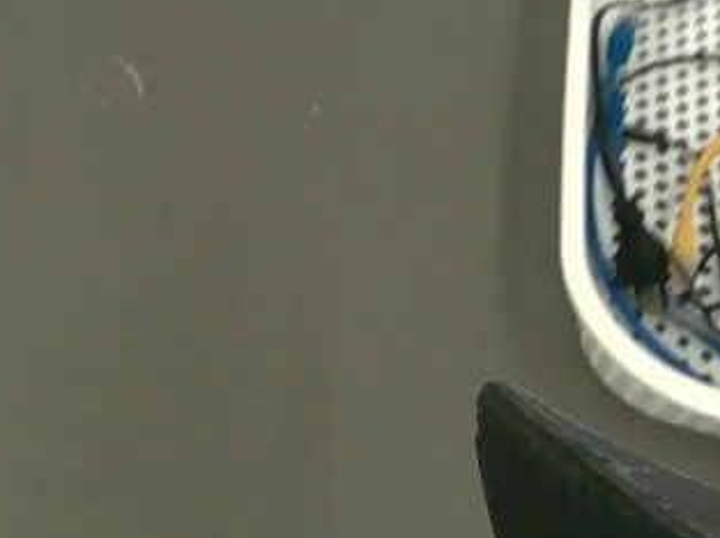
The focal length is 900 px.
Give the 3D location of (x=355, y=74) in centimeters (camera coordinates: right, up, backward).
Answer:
(-0.4, 11.7, -54.9)

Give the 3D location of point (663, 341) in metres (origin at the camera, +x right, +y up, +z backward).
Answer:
(0.146, -0.035, -0.462)

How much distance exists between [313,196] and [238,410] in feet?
0.430

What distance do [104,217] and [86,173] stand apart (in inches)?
1.35

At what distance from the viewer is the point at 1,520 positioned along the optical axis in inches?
16.62

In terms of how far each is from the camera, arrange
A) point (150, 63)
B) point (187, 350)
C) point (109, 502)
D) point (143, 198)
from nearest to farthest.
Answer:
point (109, 502) < point (187, 350) < point (143, 198) < point (150, 63)

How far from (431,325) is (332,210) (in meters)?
0.086

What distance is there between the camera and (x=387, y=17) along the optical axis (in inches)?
22.47

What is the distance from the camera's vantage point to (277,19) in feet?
1.875

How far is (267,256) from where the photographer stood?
0.491m

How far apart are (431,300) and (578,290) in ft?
0.356

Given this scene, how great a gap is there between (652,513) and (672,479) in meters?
0.013

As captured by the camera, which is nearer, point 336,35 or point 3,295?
point 3,295

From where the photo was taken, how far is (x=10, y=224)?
1.646ft

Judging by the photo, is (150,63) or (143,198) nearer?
(143,198)

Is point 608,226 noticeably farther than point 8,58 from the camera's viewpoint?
No

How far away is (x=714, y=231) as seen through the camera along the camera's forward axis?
48.5 centimetres

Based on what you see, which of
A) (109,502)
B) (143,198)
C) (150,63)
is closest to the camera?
(109,502)

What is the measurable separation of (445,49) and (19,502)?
14.00 inches

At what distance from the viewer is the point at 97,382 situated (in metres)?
0.456

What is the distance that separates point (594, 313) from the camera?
0.379 metres

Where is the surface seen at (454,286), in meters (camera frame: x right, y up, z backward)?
(0.048, -0.009, -0.483)

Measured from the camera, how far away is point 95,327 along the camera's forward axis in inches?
18.54
